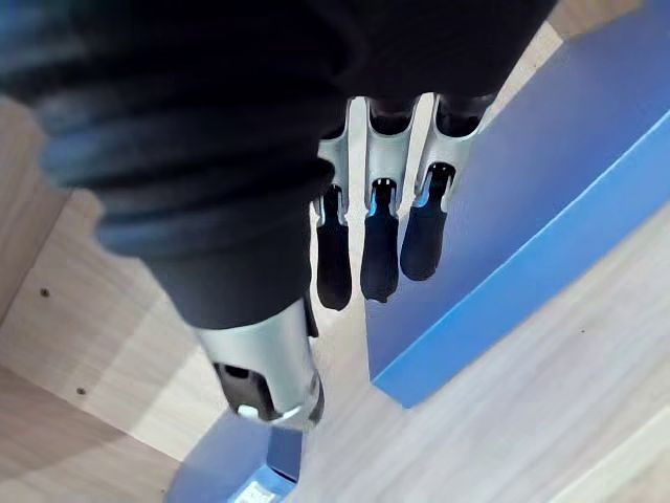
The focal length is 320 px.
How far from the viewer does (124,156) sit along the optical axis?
47 millimetres

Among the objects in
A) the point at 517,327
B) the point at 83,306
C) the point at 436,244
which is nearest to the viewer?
the point at 436,244

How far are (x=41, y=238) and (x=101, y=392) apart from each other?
0.230 m

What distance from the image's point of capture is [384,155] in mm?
128

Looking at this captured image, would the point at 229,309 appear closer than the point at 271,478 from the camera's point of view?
Yes

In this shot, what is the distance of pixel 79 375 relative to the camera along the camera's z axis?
0.437m

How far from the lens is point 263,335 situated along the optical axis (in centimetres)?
6.9

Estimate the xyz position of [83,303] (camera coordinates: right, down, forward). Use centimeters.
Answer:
(-32.1, 5.3, 41.7)

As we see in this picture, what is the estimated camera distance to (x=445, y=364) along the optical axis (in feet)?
0.687

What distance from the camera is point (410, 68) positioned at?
0.066m

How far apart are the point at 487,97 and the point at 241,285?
0.091 meters

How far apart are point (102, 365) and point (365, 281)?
468 mm

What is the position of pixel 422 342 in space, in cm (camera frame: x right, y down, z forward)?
(6.3, 5.2, 20.6)

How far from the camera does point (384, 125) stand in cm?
11.5

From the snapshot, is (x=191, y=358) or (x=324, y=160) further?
(x=191, y=358)

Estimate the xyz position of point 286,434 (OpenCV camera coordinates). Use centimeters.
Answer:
(-3.7, 16.1, 29.6)

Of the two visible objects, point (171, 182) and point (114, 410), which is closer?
point (171, 182)

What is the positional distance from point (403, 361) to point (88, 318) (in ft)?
1.398

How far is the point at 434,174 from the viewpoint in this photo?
12.5cm

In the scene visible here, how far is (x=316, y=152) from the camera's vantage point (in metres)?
0.064

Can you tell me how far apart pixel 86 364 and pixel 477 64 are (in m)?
0.549

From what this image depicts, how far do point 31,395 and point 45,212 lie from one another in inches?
10.20

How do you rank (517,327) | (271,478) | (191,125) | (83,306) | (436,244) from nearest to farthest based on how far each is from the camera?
1. (191,125)
2. (436,244)
3. (517,327)
4. (271,478)
5. (83,306)
